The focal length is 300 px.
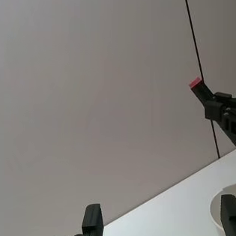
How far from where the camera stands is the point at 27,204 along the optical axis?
0.47 m

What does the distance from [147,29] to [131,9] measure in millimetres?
42

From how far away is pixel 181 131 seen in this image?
0.55 m

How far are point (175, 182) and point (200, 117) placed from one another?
135 millimetres

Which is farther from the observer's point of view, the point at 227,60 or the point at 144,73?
the point at 227,60

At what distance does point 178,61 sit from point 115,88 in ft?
0.42

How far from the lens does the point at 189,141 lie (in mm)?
562

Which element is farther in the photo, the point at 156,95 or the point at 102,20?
the point at 156,95

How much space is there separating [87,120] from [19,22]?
171mm

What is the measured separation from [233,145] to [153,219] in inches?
9.56

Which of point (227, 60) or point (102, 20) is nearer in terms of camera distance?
point (102, 20)

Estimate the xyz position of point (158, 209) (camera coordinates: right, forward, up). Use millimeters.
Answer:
(71, 516, -160)

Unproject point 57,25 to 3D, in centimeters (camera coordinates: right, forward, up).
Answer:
(-8.6, 42.9, 13.3)

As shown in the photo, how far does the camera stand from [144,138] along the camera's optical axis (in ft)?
1.71

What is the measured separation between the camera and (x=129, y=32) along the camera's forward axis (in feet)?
1.55

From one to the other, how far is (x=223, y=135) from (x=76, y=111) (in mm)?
312

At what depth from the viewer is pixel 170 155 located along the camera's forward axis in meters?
0.55

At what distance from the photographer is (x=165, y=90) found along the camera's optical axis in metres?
0.52

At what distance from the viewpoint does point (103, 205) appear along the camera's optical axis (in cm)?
51.6

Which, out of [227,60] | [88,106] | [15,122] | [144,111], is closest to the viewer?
[15,122]

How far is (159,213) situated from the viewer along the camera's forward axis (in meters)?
0.51

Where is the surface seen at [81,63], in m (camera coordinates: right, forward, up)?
(-0.055, 0.454, 0.082)

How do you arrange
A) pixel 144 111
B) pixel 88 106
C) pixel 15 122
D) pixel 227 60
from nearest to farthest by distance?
pixel 15 122 < pixel 88 106 < pixel 144 111 < pixel 227 60
